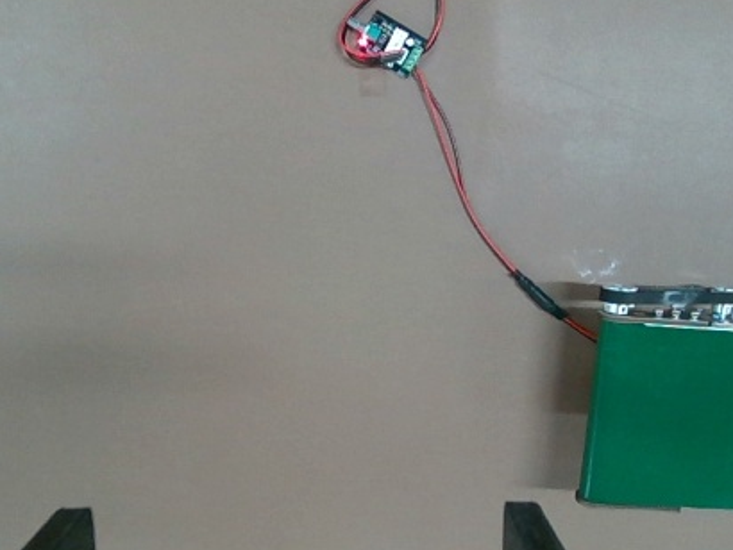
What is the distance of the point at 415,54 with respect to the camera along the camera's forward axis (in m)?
0.554

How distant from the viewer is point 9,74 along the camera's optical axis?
54.9cm

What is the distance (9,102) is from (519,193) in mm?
428

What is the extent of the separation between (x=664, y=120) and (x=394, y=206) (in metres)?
0.237

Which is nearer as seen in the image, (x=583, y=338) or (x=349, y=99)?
(x=349, y=99)

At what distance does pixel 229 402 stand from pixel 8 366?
0.634 ft

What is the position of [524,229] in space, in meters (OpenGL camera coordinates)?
(0.134, 0.039, -0.592)

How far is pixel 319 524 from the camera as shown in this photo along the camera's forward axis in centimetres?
62.8

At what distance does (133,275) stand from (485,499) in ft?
1.211

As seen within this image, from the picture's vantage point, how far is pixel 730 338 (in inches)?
21.42

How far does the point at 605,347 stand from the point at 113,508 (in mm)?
445

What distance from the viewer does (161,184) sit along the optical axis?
570 mm

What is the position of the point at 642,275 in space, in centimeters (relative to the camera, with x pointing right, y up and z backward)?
(23.8, 0.0, -60.3)

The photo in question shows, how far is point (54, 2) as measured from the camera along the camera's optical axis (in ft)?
1.777

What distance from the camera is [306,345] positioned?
1.968ft

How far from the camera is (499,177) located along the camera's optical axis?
583mm

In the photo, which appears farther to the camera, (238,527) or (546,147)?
(238,527)

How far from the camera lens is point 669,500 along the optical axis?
56.2 cm

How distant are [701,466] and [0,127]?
2.067 feet

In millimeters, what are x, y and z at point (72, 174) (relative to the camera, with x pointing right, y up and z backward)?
(-244, 84, -565)

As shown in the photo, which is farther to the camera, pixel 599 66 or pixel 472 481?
pixel 472 481
